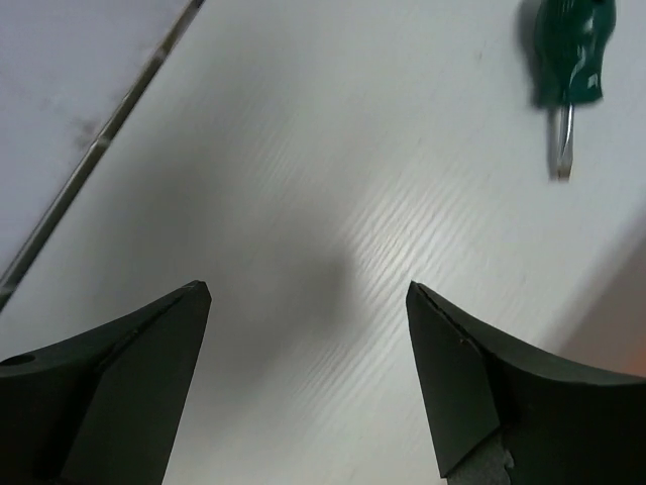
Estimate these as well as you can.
Q1. How much distance lies between the surface at column 90, row 162 and the surface at column 222, row 326, point to point, in inches?
A1. 4.3 in.

Q2. Tell me the distance from the viewpoint to the surface at column 86, row 365. Give it in inches.
A2. 3.0 in.

Q3. how far away is the surface at column 107, row 87 from the camera in this shot
Give it in inches.
A3. 7.8 in.

Q4. How far is the surface at column 463, row 343 from me, looking through this camera, in inches?
A4. 3.6 in.

Q5. What's the as-the-crow-flies distance from the surface at column 558, row 66 to the surface at column 107, row 87, in inches?
A5. 8.9 in.

Q6. Tell me the distance from the camera to the surface at column 558, row 66. Give it in inches.
A6. 7.7 in.

Q7. Report the depth value at the surface at column 352, row 212. Give it in inches.
A7. 8.4 in.

Q8. Please determine how far apart the surface at column 463, row 343 and the surface at column 352, row 212 are. Give it in inches.
A8. 5.1 in.

